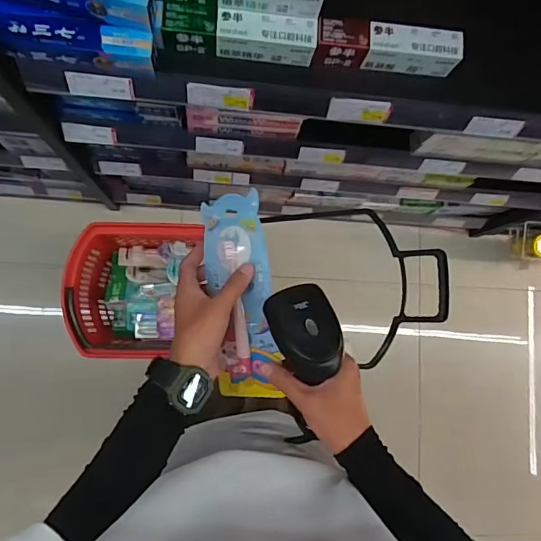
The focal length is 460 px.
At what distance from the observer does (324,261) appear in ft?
5.398

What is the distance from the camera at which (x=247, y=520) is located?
341mm

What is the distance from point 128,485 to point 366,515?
0.212m

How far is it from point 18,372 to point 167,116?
126.6 centimetres

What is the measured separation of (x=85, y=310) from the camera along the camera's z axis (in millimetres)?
1130

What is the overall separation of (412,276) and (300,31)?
97.4 cm

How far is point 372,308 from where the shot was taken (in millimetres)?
1582

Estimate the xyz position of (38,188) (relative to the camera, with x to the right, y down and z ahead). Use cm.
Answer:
(-66.3, -23.4, 130.4)

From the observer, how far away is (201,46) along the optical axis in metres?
0.678

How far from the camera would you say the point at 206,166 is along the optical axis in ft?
3.412

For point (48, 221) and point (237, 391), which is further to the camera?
point (48, 221)

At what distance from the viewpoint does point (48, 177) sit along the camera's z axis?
124.7cm

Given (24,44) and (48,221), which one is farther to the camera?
(48,221)

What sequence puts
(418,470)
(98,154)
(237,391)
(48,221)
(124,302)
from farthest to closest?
(48,221), (418,470), (124,302), (98,154), (237,391)

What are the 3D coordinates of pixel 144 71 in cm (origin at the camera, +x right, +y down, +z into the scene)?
(-18.4, -29.2, 66.8)

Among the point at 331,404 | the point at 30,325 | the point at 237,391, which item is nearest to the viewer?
the point at 331,404

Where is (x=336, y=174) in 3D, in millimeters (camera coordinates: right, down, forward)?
(153, -222, 1054)

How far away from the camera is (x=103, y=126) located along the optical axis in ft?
2.816

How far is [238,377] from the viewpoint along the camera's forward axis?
0.498 m

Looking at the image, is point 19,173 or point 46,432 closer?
point 19,173

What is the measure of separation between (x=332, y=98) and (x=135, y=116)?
1.190 feet

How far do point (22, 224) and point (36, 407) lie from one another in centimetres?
83.4

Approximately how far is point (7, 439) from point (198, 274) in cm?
147.3
